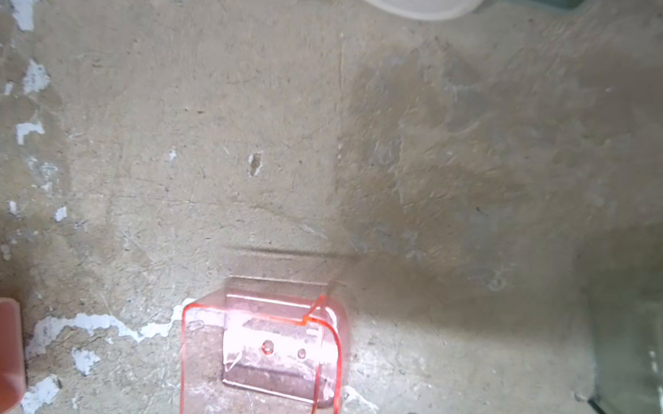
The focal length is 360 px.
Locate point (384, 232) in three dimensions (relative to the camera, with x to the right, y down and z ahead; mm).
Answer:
(21, 10, 147)

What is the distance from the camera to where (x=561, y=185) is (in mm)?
139

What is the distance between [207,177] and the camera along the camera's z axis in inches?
6.07

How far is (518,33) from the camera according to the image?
13.7cm

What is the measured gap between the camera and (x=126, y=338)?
0.540 feet

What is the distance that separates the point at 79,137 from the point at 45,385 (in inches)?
4.81

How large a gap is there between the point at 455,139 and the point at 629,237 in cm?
7.0

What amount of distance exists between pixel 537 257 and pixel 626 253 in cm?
2.9

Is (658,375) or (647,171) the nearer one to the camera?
(658,375)

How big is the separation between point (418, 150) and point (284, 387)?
11.1 cm

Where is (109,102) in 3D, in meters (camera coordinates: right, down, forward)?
(-0.100, -0.043, 0.157)

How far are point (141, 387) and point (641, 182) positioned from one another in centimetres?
22.4

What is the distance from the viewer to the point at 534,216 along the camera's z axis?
0.14 meters

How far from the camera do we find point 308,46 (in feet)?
0.48

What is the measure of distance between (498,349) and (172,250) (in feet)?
0.47

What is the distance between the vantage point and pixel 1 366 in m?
0.17

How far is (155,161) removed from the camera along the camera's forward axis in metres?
0.16

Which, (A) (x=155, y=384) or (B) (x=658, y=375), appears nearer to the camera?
(B) (x=658, y=375)

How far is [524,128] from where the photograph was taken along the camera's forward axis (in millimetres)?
139

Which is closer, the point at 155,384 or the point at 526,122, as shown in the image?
the point at 526,122

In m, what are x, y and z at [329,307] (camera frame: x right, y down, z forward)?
(-0.001, 0.040, 0.151)

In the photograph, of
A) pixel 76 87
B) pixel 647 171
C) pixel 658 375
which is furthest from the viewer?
pixel 76 87

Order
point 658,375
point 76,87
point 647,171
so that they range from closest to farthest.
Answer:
point 658,375, point 647,171, point 76,87
